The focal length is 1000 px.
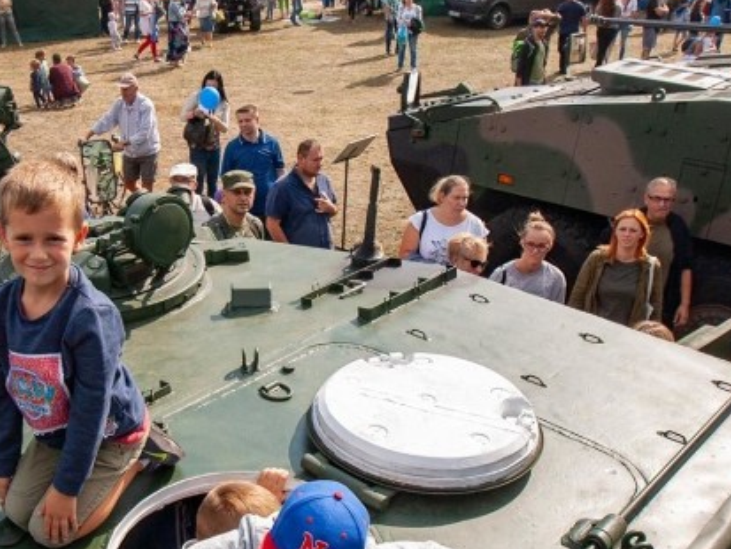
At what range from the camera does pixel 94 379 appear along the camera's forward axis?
2.39 m

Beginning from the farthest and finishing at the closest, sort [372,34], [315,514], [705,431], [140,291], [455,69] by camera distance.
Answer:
1. [372,34]
2. [455,69]
3. [140,291]
4. [705,431]
5. [315,514]

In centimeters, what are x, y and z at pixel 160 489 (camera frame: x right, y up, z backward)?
(-58, -61, -277)

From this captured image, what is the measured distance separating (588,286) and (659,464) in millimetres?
3110

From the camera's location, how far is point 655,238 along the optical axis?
7.08 metres

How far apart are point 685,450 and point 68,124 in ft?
45.4

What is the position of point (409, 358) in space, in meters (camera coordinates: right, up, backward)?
(0.14, -0.28, -3.31)

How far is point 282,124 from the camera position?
15.4 m

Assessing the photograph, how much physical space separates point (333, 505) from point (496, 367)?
5.27 ft

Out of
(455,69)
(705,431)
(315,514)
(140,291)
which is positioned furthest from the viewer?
(455,69)

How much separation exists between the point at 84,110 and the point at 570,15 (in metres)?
9.36

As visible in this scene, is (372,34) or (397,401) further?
(372,34)

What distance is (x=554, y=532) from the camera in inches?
111

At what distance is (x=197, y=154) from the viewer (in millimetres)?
10117

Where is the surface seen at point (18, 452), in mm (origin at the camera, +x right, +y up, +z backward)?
(-925, -475, -2557)

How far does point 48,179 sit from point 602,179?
6.38m

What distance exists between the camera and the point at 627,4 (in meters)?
22.8

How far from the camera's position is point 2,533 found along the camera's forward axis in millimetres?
2574

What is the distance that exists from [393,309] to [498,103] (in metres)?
5.10

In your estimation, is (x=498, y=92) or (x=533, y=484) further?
(x=498, y=92)

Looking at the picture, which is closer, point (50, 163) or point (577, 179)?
point (50, 163)

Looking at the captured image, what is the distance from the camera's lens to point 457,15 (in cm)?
2528

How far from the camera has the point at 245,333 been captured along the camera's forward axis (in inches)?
151
